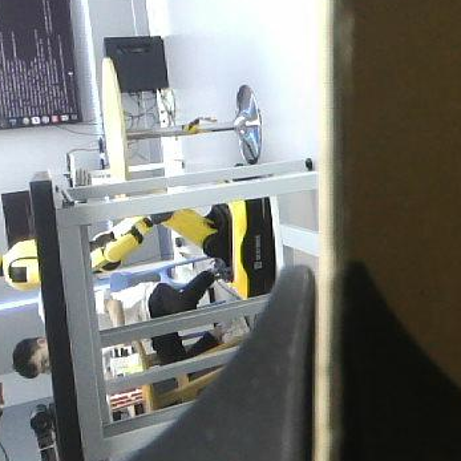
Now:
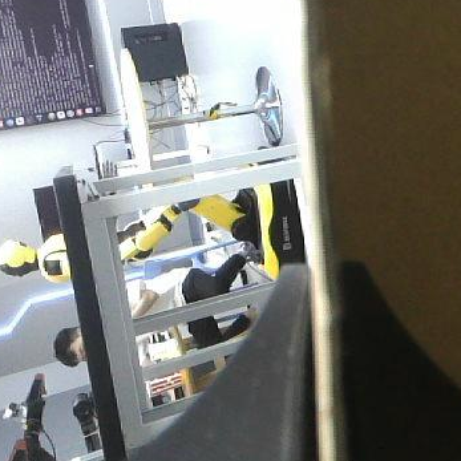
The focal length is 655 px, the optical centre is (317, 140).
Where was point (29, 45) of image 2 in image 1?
[9, 48]
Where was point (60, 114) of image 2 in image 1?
[35, 120]
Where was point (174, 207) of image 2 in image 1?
[146, 220]
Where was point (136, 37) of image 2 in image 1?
[118, 48]
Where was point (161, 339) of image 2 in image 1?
[124, 353]
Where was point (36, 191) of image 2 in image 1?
[5, 197]
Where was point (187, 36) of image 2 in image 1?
[170, 50]
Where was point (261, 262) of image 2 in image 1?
[230, 280]
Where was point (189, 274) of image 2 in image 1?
[156, 288]
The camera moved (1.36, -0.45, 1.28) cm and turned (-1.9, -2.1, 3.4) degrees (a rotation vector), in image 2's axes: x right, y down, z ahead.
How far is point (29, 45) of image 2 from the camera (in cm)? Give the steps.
Same point in image 1: (9, 48)
Lens distortion: small
Without the rotation = (9, 48) rotated by (1.9, 2.1, -3.4) degrees = (31, 45)
Shift in x = 31 − 29 = 2 px, too small to triangulate
Depth ≈ 478.7 cm
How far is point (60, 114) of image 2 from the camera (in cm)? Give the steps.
Same point in image 1: (35, 120)
Lens distortion: small
Without the rotation = (35, 120) rotated by (1.9, 2.1, -3.4) degrees = (61, 115)
Shift in x = 61 − 60 = 1 px, too small to triangulate
Depth ≈ 489.6 cm
